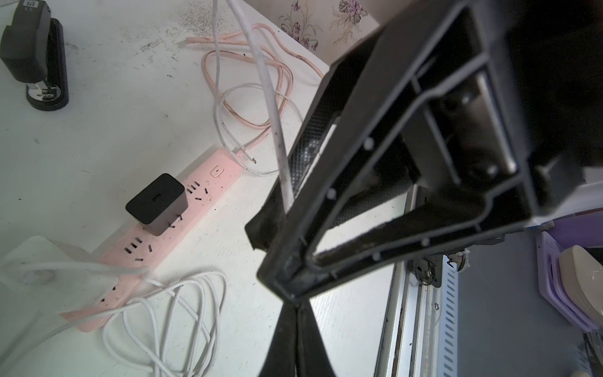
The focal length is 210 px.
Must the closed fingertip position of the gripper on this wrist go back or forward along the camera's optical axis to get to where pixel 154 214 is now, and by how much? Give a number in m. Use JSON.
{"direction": "forward", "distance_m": 0.105}

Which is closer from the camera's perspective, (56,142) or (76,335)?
(76,335)

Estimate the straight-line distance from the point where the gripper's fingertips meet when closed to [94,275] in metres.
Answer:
0.181

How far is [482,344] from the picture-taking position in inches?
14.68

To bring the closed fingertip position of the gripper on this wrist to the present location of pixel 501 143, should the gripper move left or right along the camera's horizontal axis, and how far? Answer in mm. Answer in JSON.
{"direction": "right", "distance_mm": 50}

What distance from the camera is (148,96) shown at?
1.074ft

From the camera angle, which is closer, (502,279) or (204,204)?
(204,204)

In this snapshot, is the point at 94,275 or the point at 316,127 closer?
the point at 316,127

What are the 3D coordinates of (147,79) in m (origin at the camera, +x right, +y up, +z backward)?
(-0.241, 0.159, -0.338)

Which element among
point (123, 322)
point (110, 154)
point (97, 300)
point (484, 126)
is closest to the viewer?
point (484, 126)

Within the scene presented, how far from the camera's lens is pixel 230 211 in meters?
0.305

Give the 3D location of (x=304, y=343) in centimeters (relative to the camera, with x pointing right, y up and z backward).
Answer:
(0.2, -4.6, -6.6)

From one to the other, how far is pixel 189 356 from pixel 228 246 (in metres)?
0.115

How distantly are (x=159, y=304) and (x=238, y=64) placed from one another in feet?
1.301

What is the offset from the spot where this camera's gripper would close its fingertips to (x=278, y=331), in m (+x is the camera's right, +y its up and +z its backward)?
(-0.007, 0.004, 0.024)

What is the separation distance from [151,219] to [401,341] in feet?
1.235

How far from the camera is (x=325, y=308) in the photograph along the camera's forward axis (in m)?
0.302

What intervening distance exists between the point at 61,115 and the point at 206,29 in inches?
11.34

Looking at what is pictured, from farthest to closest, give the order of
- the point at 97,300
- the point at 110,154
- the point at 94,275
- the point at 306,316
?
1. the point at 110,154
2. the point at 97,300
3. the point at 94,275
4. the point at 306,316

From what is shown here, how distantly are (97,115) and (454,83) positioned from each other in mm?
400

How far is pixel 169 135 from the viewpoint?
0.316m

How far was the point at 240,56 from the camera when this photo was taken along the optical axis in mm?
420

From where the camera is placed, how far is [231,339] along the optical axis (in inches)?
9.84

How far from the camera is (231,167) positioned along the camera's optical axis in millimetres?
301

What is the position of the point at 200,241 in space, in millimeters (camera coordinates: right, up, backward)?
(-127, -68, -277)

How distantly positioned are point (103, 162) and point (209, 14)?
1.192ft

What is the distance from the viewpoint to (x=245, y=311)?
265mm
